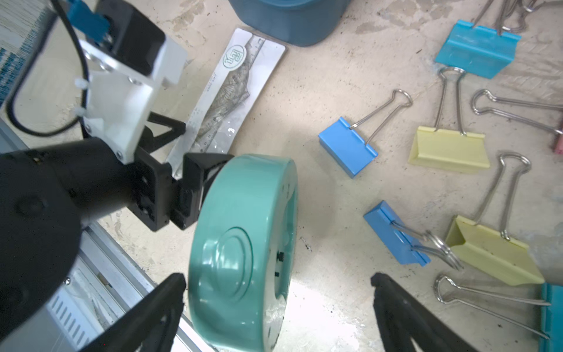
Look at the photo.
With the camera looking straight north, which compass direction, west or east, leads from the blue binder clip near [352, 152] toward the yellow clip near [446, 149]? east
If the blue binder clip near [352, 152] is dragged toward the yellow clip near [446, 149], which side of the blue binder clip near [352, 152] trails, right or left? left
